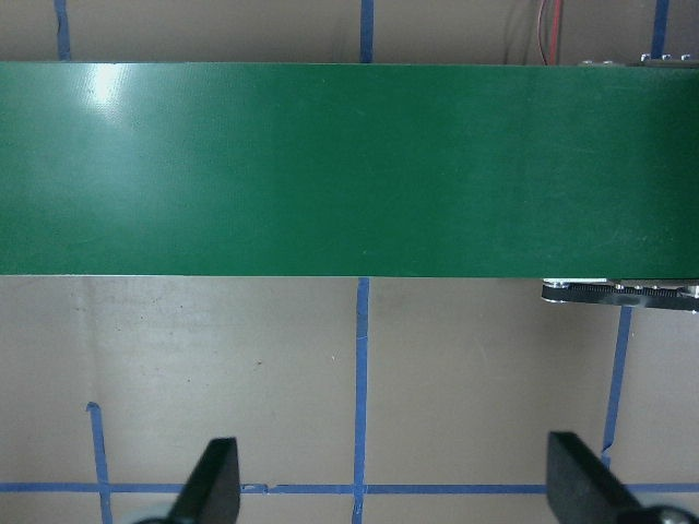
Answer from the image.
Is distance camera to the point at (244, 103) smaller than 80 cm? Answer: yes
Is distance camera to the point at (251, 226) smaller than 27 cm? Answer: no
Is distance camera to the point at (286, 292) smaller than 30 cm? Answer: no
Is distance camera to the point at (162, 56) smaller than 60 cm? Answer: yes
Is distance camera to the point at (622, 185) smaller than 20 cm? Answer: no
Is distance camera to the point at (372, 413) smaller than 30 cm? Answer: no
